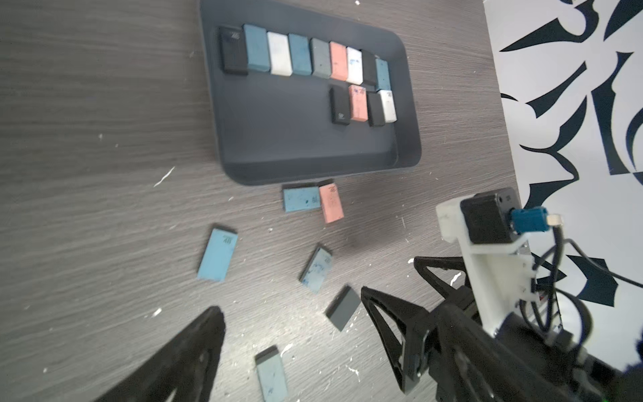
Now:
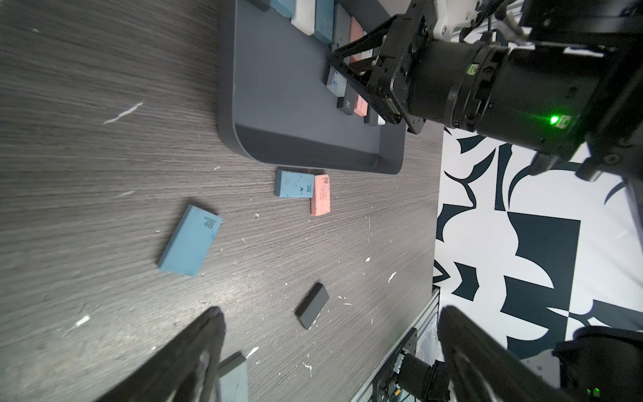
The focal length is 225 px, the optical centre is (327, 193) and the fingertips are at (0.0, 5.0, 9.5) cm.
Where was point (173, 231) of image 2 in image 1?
[205, 249]
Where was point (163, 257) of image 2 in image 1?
[199, 268]
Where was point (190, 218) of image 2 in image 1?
[213, 238]
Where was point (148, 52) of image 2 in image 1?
[173, 135]
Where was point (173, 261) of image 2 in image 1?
[205, 271]
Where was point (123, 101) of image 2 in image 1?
[163, 169]
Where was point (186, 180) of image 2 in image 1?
[209, 211]
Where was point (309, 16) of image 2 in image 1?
[285, 61]
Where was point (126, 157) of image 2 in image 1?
[170, 204]
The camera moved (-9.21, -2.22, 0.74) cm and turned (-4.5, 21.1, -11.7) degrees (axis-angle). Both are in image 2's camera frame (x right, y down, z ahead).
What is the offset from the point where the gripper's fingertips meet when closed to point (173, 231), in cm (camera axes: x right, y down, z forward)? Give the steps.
In image 1: (205, 249)
Lens distortion: small
Corrected for the turn = (205, 249) rotated by (4.5, -21.1, 11.7) degrees = (55, 202)
Parallax in x = 55 − 173 = -118 px
Pixels from centre = 55 − 327 = -272 px
Depth = (focal length × move right − pixels from centre × move ahead) / parallax = (225 × (-9.21) − (-272) × 0.74) / (-118) = (-2072.25 − (-201.28)) / (-118) = -1870.97 / (-118) = 15.9 cm
Right of the camera ≈ -10.9 cm
Down from the camera ≈ 2.5 cm
From the fingertips = (right, down, depth) − fingertips = (-10.9, 2.5, 15.9) − (0.0, 5.0, 9.5) = (-10.9, -2.5, 6.4) cm
Would the fingertips close on that exact spot? no
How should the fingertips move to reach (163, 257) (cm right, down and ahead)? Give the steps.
In image 1: (199, 268)
Lens distortion: small
Corrected for the turn = (199, 268) rotated by (4.5, -21.1, 11.7) degrees = (40, 226)
Parallax in x = 40 − 163 = -123 px
Pixels from centre = 40 − 327 = -287 px
Depth = (focal length × move right − pixels from centre × move ahead) / parallax = (225 × (-9.21) − (-287) × 0.74) / (-123) = (-2072.25 − (-212.38)) / (-123) = -1859.87 / (-123) = 15.1 cm
Right of the camera ≈ -11.0 cm
Down from the camera ≈ 4.1 cm
From the fingertips = (right, down, depth) − fingertips = (-11.0, 4.1, 15.1) − (0.0, 5.0, 9.5) = (-11.0, -0.9, 5.6) cm
Would the fingertips close on that exact spot? no
